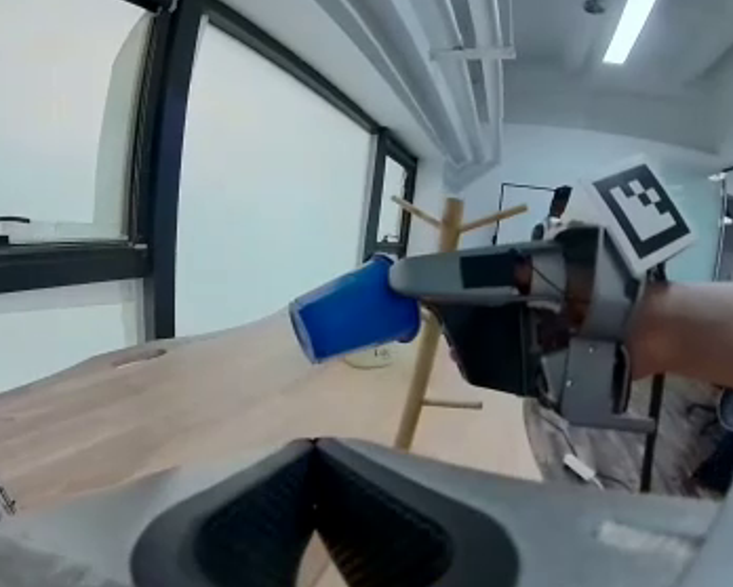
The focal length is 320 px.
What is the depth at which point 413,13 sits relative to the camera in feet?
3.590

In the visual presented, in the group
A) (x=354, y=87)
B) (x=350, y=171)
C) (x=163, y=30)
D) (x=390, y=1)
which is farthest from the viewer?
(x=350, y=171)

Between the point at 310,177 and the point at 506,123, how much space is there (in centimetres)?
283.8

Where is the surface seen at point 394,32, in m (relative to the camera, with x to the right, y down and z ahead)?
(0.187, -1.252, 1.285)

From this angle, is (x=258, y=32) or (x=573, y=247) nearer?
(x=573, y=247)

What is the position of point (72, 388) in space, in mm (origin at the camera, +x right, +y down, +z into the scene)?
(-472, 167, 379)

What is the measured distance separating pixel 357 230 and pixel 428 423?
1776mm

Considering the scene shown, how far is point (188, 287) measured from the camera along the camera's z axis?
994mm

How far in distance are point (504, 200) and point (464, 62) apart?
2.110m

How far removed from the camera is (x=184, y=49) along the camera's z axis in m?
0.675

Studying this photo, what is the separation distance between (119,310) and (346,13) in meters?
1.356

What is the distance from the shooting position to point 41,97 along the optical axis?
0.440 metres

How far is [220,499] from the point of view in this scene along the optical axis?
6.3cm

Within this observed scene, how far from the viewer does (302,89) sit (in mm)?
1337

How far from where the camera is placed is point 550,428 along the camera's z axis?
1.865m

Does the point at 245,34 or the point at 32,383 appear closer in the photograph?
the point at 32,383

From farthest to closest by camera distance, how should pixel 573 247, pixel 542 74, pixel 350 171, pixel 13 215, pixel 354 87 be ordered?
pixel 542 74
pixel 350 171
pixel 354 87
pixel 13 215
pixel 573 247

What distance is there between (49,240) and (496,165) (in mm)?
3819

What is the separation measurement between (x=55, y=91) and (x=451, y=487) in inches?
40.36

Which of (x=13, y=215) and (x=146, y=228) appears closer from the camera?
(x=13, y=215)

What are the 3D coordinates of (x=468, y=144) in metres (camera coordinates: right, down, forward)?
(1.030, -1.433, 2.928)

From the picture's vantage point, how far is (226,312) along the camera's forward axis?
1192 mm

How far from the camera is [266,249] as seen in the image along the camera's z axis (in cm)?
134.5
